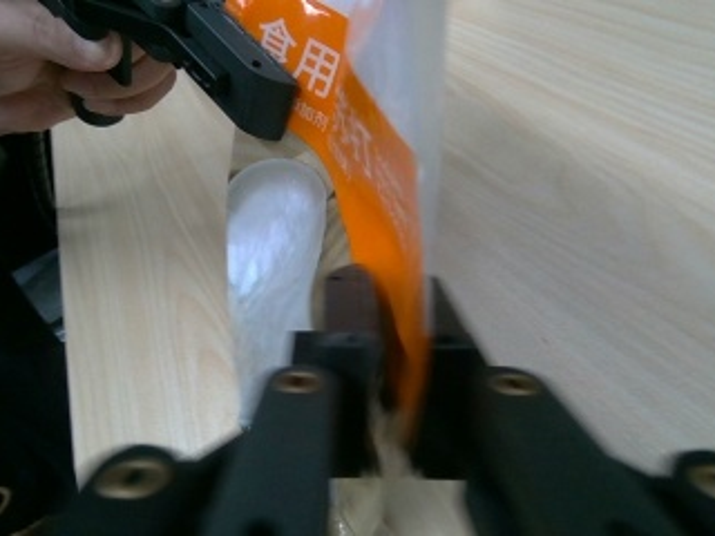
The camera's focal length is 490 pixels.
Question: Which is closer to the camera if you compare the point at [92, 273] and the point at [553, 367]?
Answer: That would be the point at [553, 367].

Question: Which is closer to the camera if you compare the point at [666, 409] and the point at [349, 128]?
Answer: That would be the point at [349, 128].

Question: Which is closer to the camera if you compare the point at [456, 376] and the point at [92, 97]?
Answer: That would be the point at [456, 376].

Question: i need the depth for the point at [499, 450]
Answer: It's about 0.06 m away.

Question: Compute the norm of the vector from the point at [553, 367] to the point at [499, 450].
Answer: Roughly 0.12 m in a straight line.

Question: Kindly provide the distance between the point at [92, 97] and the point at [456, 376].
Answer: Just about 0.22 m.

